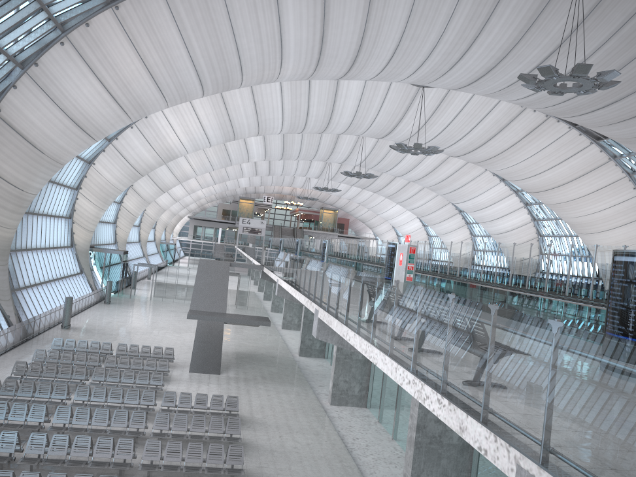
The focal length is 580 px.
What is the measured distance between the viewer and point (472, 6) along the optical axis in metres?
26.9

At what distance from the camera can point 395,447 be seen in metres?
19.7

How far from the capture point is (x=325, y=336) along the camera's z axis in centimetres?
1385

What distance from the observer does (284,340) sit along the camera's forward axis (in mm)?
38774

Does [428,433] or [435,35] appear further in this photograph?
[435,35]

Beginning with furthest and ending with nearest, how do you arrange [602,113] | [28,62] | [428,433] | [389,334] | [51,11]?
[602,113]
[28,62]
[51,11]
[428,433]
[389,334]

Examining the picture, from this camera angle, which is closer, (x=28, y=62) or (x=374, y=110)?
(x=28, y=62)

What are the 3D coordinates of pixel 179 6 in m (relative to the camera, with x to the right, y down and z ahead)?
(-5.84, -9.80, 24.44)

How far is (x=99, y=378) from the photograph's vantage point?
22.4 meters

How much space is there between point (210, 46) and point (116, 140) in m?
18.5

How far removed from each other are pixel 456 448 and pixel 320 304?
16.6 ft

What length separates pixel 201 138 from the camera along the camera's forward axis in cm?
4674

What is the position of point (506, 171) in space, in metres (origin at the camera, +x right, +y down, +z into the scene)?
(17.29, -6.15, 53.44)

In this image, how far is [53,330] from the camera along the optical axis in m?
32.7

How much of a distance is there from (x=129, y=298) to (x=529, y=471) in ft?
163

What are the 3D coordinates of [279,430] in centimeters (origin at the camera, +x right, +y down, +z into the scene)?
(-132, 656, 1972)

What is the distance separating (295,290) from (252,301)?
42.5m

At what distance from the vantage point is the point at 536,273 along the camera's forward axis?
52.9 feet

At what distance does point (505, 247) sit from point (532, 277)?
75.6 inches

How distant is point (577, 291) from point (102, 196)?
1562 inches

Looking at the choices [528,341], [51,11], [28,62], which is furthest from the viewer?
[28,62]

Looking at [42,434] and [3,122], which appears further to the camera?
[3,122]

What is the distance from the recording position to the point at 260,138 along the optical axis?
6256 centimetres
